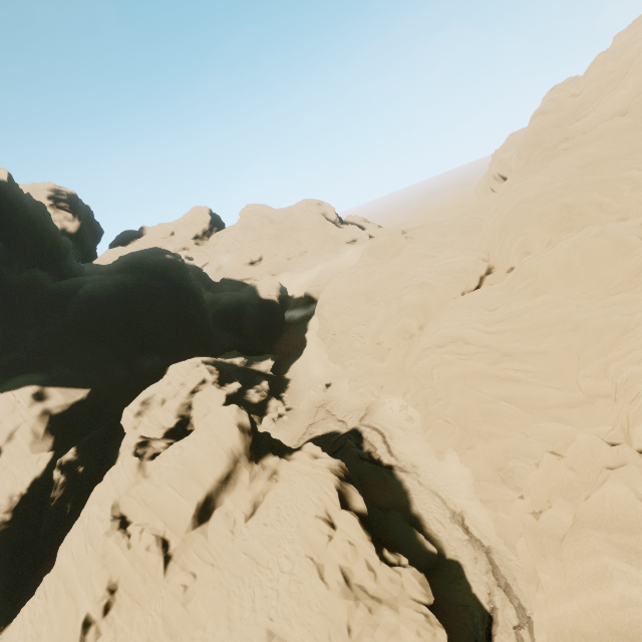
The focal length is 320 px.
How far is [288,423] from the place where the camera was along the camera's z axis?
40594 mm

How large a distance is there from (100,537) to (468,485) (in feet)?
80.3

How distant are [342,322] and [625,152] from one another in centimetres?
3343

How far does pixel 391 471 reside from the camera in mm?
29016

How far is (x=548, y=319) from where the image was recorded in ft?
71.3

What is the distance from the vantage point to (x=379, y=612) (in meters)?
15.6

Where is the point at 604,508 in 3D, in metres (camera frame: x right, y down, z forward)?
(4.76, 3.14, 5.39)

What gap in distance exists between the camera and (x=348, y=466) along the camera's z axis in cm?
3092

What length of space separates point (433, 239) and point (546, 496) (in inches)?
1519

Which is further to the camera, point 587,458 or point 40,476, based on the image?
point 40,476

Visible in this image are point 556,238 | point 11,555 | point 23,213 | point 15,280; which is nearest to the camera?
point 556,238

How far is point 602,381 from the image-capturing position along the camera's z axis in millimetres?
18219

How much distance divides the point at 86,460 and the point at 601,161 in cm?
5860

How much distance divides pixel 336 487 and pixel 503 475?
11.2 metres

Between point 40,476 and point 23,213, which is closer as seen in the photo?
point 40,476

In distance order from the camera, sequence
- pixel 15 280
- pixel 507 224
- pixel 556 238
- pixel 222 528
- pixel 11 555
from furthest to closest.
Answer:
pixel 15 280, pixel 11 555, pixel 507 224, pixel 556 238, pixel 222 528

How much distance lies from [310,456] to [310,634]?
476 inches

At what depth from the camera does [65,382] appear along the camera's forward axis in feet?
130

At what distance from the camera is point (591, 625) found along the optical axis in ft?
16.8

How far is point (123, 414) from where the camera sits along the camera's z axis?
1436 inches

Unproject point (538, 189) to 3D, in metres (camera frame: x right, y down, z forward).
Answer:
(19.32, -11.74, 28.56)

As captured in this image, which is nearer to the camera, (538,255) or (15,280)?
(538,255)

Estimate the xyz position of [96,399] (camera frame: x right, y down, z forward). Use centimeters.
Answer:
(-2840, 997, 4066)
